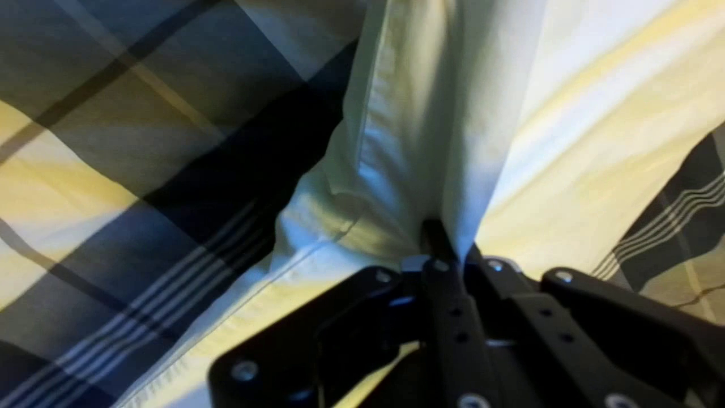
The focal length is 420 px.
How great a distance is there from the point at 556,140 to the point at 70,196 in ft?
1.041

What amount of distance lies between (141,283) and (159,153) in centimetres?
11.4

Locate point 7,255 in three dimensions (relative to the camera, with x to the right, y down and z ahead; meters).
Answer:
(-0.258, 0.036, 0.299)

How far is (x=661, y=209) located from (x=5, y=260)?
62.4 centimetres

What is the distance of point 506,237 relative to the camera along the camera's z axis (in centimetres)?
20.4

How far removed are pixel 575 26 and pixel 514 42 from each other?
76mm

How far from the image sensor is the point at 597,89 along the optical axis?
19.3 cm

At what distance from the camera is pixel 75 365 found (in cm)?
35.5

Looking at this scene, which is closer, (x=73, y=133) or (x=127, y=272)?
(x=73, y=133)

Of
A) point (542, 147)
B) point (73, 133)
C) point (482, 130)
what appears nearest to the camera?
point (482, 130)

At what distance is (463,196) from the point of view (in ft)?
0.450

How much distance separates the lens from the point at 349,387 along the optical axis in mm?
109

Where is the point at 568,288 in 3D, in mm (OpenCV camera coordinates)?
(56, 23, 115)

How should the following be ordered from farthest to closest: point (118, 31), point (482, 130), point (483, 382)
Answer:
point (118, 31) → point (482, 130) → point (483, 382)

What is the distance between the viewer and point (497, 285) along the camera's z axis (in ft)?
0.384

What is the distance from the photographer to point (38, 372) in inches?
13.61

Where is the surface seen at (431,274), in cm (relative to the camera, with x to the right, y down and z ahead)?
(1.9, 2.0, 12.2)

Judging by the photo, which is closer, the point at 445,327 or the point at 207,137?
the point at 445,327

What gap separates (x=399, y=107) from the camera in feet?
0.508

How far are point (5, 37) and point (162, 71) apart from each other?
8.3cm

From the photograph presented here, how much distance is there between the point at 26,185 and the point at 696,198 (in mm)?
642

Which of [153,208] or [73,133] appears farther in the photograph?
[153,208]

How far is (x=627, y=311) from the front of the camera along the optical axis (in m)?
0.104
